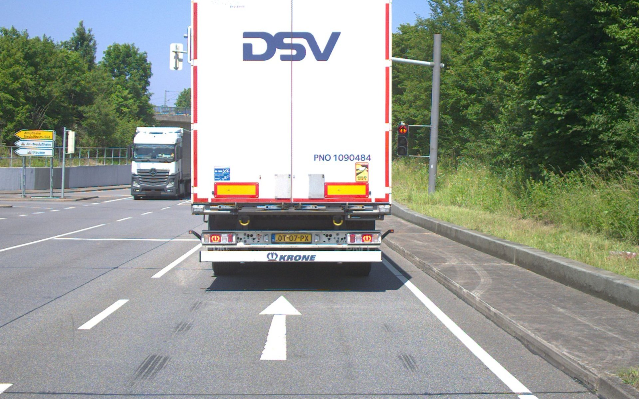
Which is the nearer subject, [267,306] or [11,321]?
[11,321]

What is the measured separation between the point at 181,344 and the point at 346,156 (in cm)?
482

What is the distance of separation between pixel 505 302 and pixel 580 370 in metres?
4.68

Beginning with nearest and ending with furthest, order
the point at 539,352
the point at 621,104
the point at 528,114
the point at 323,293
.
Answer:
the point at 539,352
the point at 323,293
the point at 621,104
the point at 528,114

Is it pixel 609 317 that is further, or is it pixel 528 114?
pixel 528 114

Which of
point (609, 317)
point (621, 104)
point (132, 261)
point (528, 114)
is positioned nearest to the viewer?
point (609, 317)

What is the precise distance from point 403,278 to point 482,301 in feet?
13.3

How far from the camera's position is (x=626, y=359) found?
356 inches

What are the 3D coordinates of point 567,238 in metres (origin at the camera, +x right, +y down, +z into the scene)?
(4.52, 0.78, 20.61)

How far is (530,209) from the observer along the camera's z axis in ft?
89.0

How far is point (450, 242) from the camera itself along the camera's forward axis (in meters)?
25.5

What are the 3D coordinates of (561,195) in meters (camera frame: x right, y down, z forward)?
(5.46, 0.00, 25.47)

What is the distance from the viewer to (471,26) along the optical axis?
154 feet

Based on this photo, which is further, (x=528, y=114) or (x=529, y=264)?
(x=528, y=114)

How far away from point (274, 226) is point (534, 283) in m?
3.73

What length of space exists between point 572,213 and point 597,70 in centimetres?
394

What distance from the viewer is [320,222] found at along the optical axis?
17817mm

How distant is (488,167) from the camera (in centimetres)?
4053

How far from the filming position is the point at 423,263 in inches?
794

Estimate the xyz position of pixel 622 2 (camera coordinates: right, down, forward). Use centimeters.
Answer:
(723, -454, 2702)

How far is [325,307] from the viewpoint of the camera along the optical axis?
538 inches

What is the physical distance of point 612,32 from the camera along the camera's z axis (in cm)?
2631

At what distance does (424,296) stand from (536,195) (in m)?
12.5
